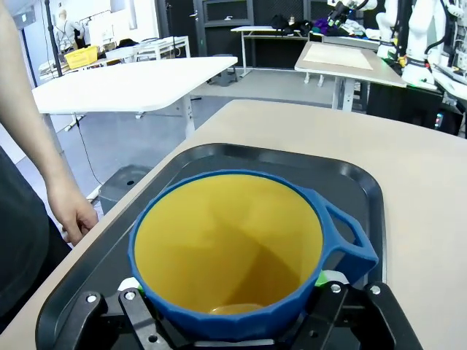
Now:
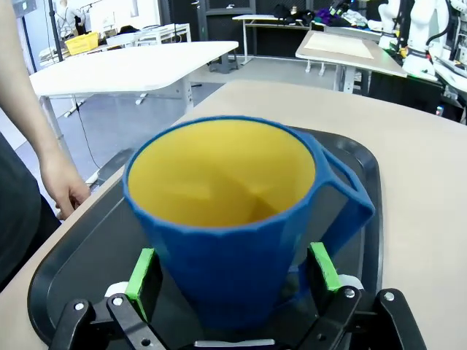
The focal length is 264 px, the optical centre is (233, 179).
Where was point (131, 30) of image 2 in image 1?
[130, 44]
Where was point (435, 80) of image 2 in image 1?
[435, 89]
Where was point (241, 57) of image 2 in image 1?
[240, 69]
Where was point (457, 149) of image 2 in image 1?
[459, 166]
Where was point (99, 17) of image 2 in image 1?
[98, 31]
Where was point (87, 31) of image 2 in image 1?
[86, 44]
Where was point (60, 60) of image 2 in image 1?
[60, 74]
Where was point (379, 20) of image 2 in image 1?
[377, 28]
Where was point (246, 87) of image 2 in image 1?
[246, 108]
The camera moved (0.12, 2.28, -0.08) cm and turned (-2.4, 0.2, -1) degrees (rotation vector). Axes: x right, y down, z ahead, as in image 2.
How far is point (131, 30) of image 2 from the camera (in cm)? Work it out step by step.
In image 1: (130, 44)
Lens distortion: too large to triangulate
Depth by eye ≈ 318.1 cm
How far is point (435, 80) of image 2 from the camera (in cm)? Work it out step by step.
In image 1: (435, 89)
Lens distortion: too large to triangulate
Depth by eye ≈ 105.9 cm
